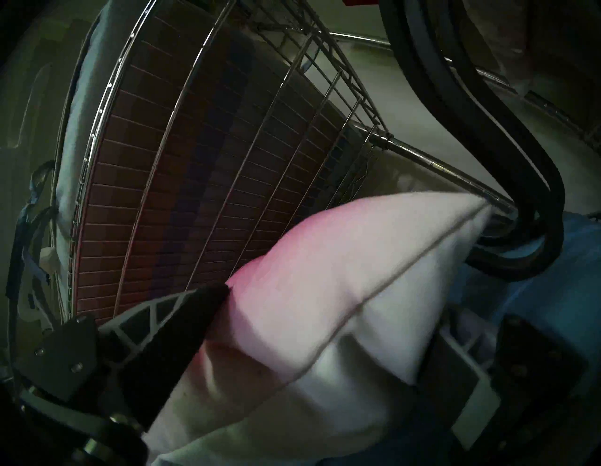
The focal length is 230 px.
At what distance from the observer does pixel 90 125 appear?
0.158 m

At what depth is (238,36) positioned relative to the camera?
182 mm

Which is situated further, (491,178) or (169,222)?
(491,178)

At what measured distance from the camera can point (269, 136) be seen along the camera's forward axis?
0.277 m

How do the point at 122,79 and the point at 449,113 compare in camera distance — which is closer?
the point at 449,113

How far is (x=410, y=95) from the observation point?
1.754ft

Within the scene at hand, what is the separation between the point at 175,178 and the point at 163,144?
1.52 inches

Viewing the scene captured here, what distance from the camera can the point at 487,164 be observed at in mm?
108

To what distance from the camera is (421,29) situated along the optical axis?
92 mm

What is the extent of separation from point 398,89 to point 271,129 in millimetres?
472

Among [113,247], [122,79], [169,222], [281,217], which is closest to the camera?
[122,79]

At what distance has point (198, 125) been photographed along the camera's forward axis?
0.207 meters

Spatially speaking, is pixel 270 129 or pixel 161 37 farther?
pixel 270 129

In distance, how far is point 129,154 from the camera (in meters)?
0.175

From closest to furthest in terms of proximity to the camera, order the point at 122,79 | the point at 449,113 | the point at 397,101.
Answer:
the point at 449,113 < the point at 122,79 < the point at 397,101

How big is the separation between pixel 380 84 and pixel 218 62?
1.803 ft

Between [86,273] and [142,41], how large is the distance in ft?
0.703

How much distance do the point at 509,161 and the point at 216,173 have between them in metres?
0.254

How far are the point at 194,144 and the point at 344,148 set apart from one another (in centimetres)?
28.1

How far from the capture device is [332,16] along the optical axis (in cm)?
48.4

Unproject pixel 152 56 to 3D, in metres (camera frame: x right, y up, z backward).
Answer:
(-0.107, 0.128, -0.143)

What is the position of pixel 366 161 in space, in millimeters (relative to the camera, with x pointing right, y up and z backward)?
(156, 153, -507)

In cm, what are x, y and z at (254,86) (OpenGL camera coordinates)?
(-4.4, 14.7, -22.4)
